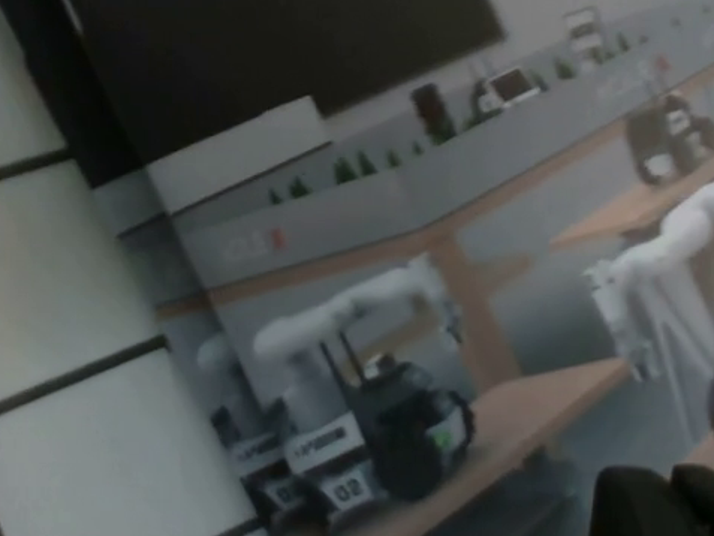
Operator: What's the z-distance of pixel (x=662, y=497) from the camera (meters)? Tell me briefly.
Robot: Somewhere near 0.101 m.
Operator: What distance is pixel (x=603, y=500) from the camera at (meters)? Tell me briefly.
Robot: 0.109 m or so.
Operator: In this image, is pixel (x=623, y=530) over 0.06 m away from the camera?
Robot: Yes.
